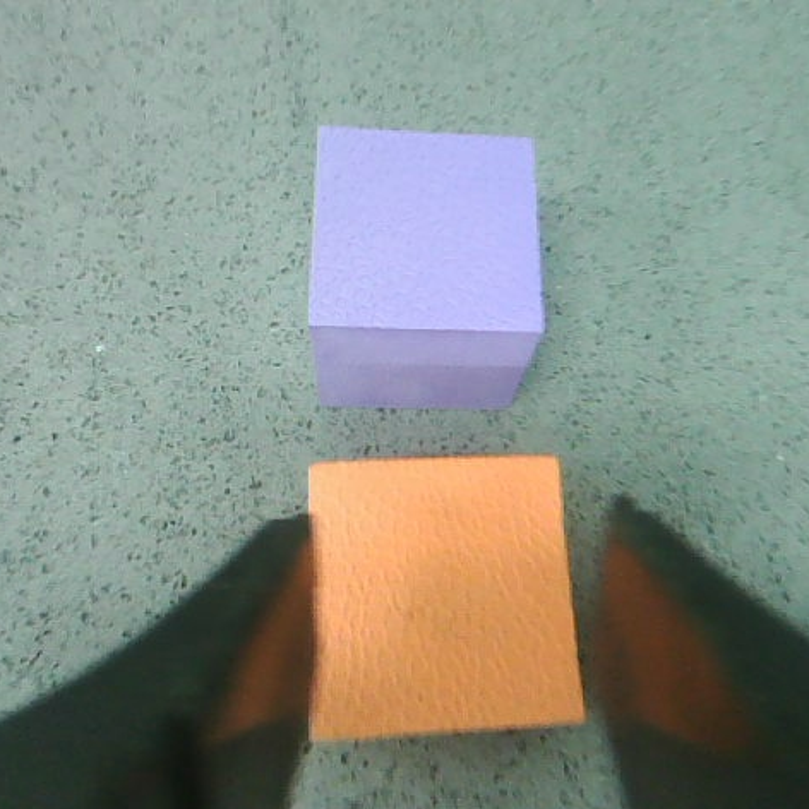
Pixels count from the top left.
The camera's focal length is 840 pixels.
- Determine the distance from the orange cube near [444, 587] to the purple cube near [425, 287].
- It's about 72 mm.
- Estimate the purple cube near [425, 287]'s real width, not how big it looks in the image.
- Something like 56 mm.
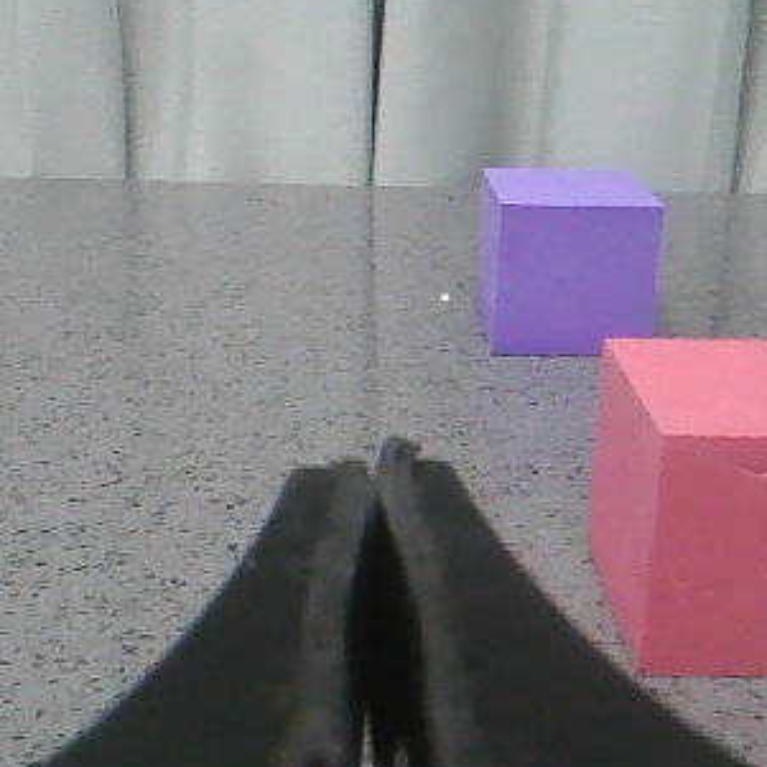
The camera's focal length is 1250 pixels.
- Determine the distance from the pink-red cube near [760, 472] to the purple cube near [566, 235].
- It's about 198 mm.
